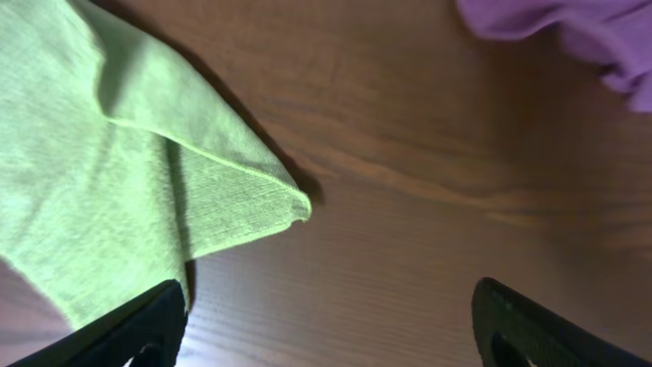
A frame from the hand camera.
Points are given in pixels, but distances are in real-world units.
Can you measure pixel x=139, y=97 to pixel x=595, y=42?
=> 394 mm.
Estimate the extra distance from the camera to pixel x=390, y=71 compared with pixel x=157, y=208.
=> 42 mm.
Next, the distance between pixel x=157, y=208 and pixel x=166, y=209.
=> 7 mm.
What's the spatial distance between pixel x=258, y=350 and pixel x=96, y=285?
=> 150 mm.
